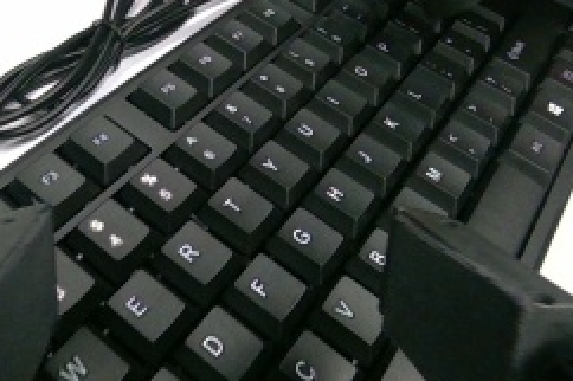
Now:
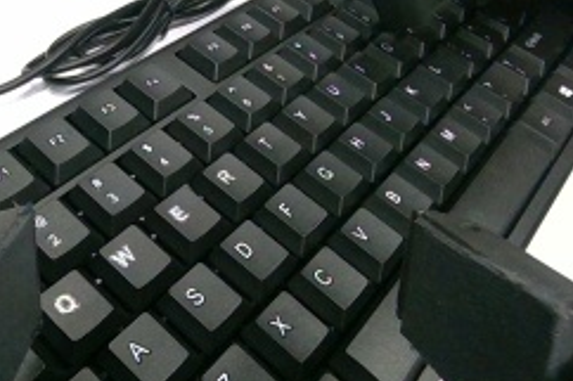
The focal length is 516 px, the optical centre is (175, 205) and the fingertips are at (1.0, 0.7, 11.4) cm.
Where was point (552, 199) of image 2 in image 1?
[545, 250]
